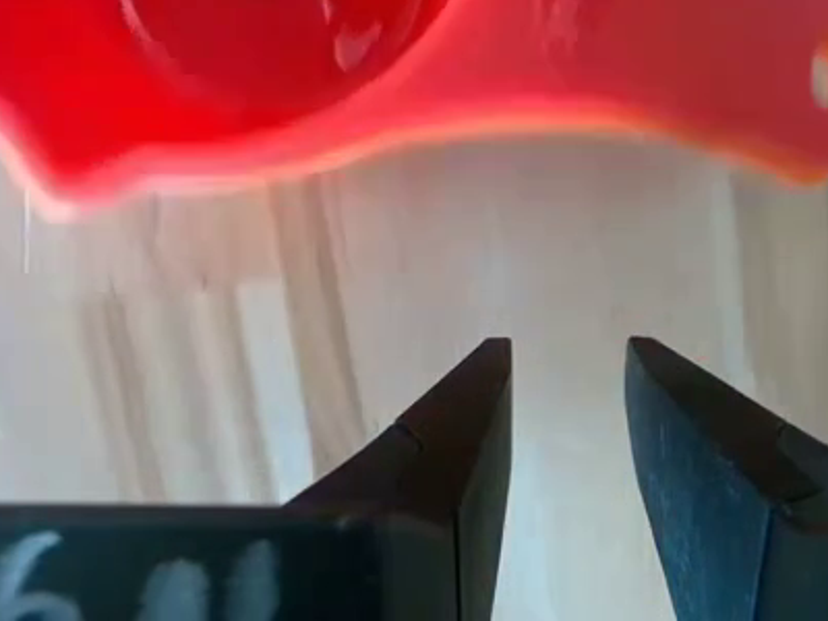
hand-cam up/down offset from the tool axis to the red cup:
52mm up
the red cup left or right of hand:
Left
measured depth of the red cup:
122mm
